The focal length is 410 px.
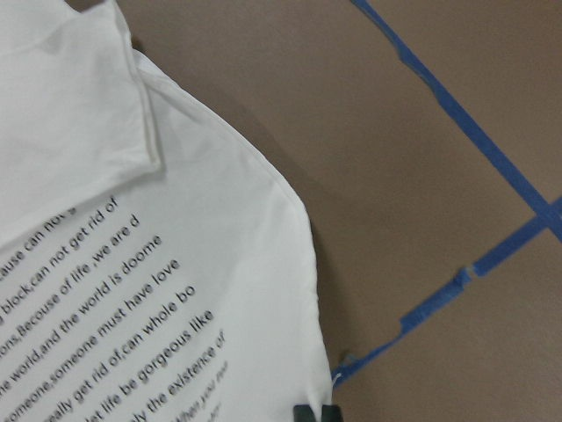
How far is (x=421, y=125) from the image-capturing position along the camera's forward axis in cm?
27.8

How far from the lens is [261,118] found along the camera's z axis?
0.976ft

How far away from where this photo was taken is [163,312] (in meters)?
0.275

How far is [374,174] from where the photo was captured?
0.282m

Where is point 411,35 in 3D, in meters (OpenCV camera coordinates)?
(0.090, -0.121, 0.282)

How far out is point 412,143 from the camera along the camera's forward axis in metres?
0.279

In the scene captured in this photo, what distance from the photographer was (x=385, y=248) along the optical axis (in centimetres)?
27.8

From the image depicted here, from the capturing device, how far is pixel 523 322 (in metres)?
0.261

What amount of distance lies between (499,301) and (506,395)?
60 millimetres

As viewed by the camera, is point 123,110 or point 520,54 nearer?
point 520,54

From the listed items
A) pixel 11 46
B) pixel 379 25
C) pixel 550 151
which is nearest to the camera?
pixel 550 151

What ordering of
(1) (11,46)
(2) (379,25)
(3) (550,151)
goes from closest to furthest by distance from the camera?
(3) (550,151), (2) (379,25), (1) (11,46)

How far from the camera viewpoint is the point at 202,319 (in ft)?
0.891

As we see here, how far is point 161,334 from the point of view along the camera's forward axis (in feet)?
0.899

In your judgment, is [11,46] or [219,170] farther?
[11,46]

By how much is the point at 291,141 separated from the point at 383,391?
7.21 inches

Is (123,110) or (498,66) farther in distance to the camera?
(123,110)

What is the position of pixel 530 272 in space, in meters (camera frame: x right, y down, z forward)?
(0.161, 0.041, 0.262)

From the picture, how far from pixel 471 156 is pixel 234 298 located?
0.601ft

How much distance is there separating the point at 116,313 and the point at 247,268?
0.317 feet

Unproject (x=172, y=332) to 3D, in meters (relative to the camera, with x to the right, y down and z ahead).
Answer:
(-0.074, 0.083, 0.273)

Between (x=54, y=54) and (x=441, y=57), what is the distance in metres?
0.286

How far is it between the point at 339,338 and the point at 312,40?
8.35 inches
